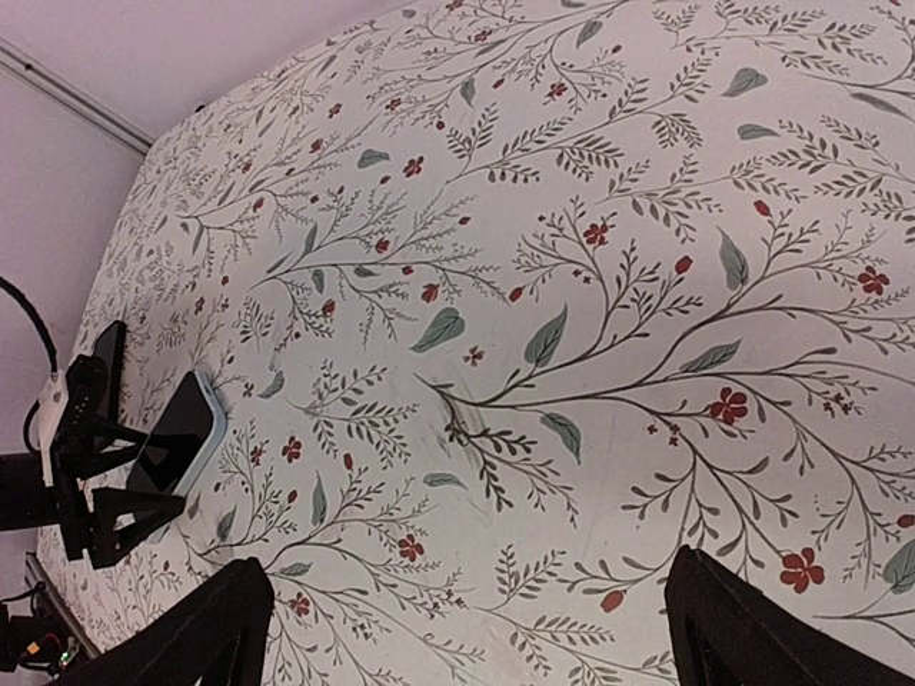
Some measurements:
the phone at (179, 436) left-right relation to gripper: left
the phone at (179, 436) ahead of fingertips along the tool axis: 21.4 centimetres
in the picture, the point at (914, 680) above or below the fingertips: below
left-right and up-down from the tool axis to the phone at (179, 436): left: 22.4 centimetres, down: 12.7 centimetres
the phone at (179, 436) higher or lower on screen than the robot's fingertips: higher
